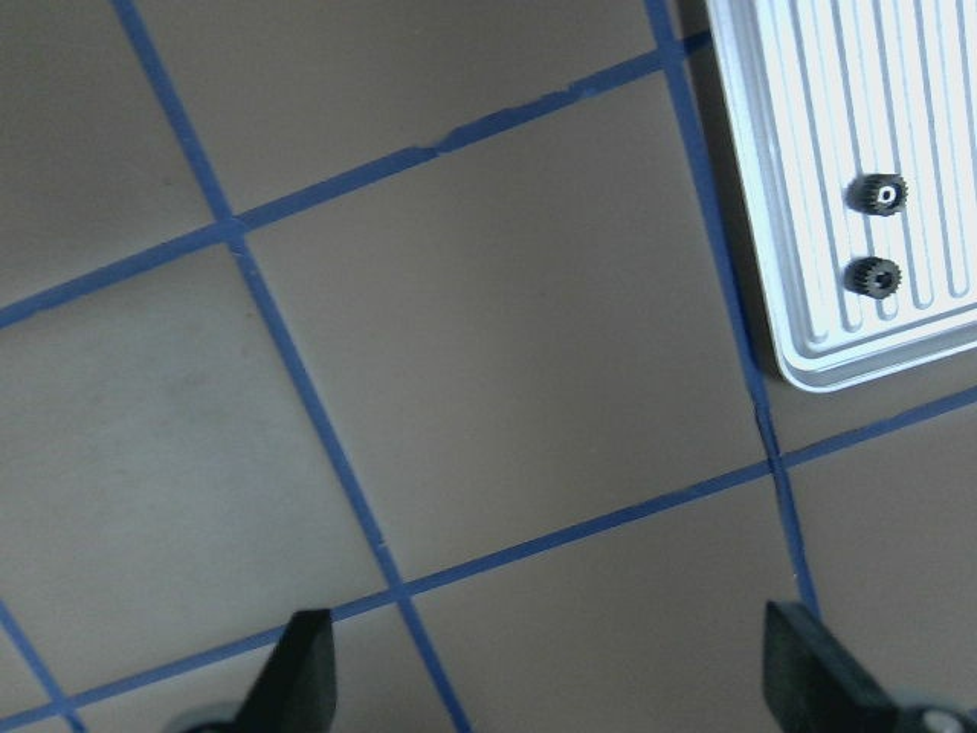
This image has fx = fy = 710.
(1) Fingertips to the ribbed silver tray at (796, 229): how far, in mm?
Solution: 298mm
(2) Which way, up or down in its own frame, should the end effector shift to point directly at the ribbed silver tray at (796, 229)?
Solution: up
